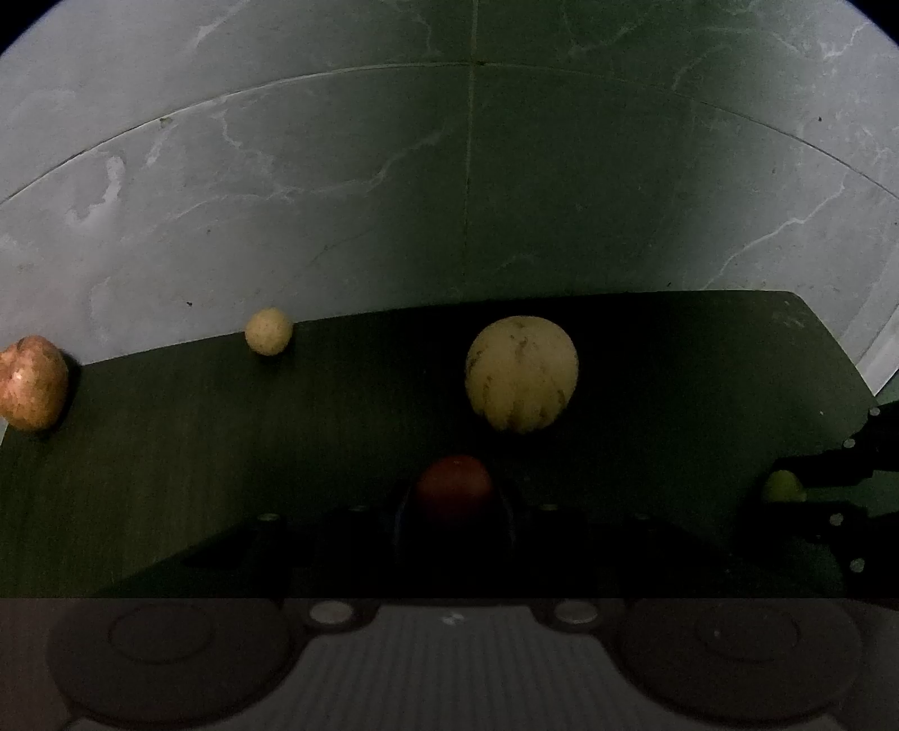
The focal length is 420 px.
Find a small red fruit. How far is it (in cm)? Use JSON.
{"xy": [454, 486], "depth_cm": 14.2}
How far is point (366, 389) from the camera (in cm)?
21.0
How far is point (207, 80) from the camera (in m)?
0.12
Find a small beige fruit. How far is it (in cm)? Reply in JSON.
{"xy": [268, 331], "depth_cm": 20.7}
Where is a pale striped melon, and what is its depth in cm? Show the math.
Location: (521, 373)
Opposite edges: (517, 433), (526, 316)
Span in the image = √((526 - 517)² + (433 - 316)²) = 117 px
Real span ≈ 5.0 cm
Distance from the camera = focal length × real span / span in the image = 420 × 5.0 / 117 = 17.9 cm
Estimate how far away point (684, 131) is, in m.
0.18
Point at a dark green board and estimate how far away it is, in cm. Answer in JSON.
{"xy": [224, 450], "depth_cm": 18.5}
